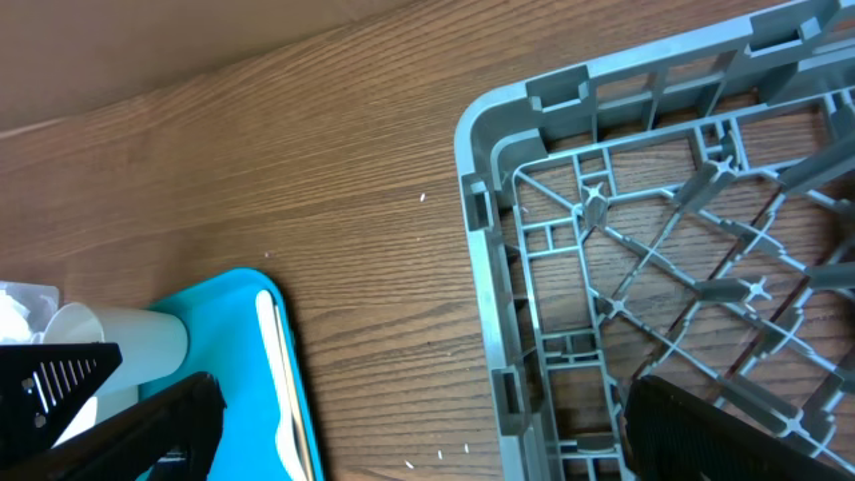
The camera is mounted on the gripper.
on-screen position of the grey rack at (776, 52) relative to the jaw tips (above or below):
Above
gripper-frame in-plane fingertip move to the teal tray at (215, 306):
Left: 19.2 centimetres / down: 14.9 centimetres
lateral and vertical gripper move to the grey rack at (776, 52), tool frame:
Right: 15.6 centimetres / up: 6.7 centimetres
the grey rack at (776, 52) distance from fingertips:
21.8 centimetres
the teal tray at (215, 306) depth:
39.5 centimetres
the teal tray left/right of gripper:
Left
